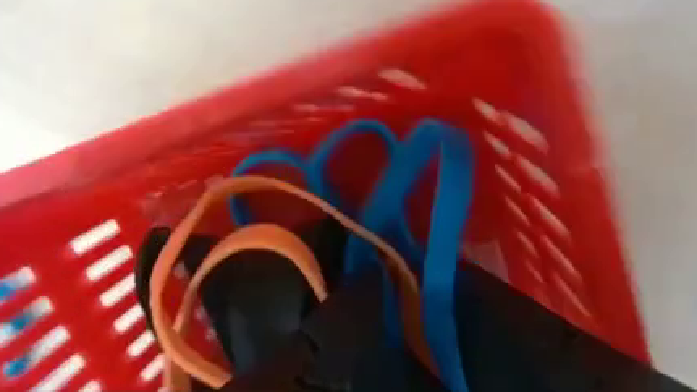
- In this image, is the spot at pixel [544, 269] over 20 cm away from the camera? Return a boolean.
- False
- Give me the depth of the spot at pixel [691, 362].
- 13.0 cm.
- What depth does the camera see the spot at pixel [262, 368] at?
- 6.5 cm.
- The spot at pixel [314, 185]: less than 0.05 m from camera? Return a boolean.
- False
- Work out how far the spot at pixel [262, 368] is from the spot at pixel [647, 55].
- 10.2 cm.
